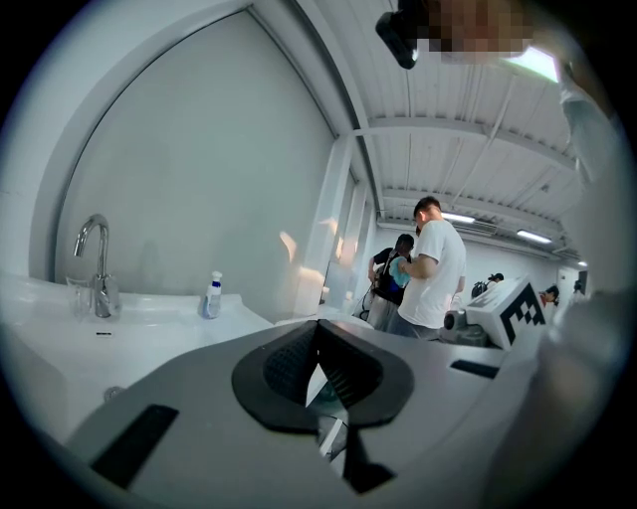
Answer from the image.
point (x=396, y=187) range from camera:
246 centimetres
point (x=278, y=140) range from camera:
79 centimetres
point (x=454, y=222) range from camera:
255 centimetres
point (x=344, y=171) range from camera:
138 centimetres
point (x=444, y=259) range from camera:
64 centimetres
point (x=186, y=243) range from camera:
49 centimetres
